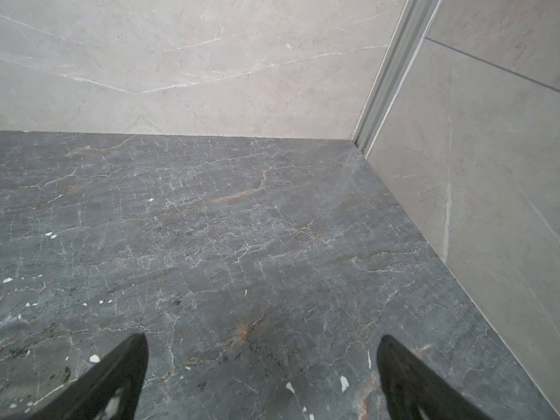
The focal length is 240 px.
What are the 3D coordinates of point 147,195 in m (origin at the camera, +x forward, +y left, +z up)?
(0.308, 0.182, 0.019)

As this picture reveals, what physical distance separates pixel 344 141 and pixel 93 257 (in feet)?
1.515

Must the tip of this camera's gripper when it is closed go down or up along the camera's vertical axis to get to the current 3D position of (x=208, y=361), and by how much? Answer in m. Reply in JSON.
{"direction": "down", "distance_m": 0.070}

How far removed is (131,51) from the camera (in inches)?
13.46

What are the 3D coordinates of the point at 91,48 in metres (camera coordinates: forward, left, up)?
(0.327, 0.279, 0.224)

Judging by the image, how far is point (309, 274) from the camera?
0.272 metres

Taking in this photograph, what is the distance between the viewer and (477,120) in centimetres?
33.8

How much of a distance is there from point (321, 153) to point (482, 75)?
234 millimetres

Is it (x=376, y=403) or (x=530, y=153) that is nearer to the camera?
(x=376, y=403)

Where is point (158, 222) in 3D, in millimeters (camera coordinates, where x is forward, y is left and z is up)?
(282, 152, -14)

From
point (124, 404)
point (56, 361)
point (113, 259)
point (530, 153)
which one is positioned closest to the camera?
point (124, 404)

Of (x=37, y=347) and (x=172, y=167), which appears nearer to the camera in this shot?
(x=37, y=347)

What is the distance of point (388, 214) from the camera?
0.370 meters

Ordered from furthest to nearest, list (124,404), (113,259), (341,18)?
(341,18)
(113,259)
(124,404)

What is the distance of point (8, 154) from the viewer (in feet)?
1.025

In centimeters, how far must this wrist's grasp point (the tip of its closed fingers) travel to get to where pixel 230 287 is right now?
15.9

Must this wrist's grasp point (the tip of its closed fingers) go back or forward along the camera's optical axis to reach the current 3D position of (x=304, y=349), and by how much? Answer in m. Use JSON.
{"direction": "forward", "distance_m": 0.124}

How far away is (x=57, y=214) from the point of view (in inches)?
10.33

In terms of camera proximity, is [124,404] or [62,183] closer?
[124,404]

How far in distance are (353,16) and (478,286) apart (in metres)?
0.423

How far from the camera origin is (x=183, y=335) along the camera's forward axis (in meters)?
0.205

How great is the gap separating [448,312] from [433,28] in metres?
0.394

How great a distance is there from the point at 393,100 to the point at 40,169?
1.935ft

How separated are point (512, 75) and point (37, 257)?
1.854ft

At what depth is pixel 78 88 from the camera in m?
0.353

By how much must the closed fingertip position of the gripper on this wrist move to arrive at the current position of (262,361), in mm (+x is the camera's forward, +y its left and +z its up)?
(111, 8, -73)

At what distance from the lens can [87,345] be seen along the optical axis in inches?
7.29
